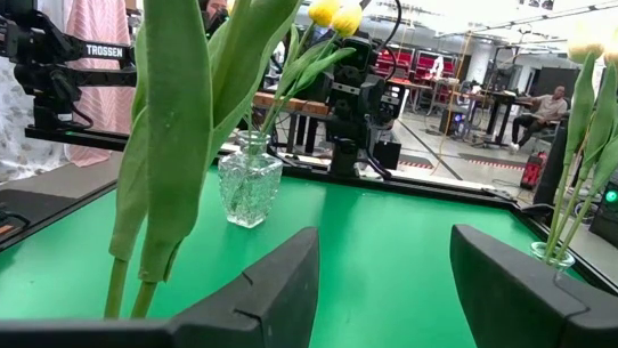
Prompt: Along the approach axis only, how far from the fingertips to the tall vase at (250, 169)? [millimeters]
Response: About 384mm.

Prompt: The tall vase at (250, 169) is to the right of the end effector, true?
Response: Nope.

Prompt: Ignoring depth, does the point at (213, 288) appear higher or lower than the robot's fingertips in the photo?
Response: Lower.

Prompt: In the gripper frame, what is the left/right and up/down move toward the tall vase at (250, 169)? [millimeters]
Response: Left: 141mm and down: 104mm.

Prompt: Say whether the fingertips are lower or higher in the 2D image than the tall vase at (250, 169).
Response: Lower.

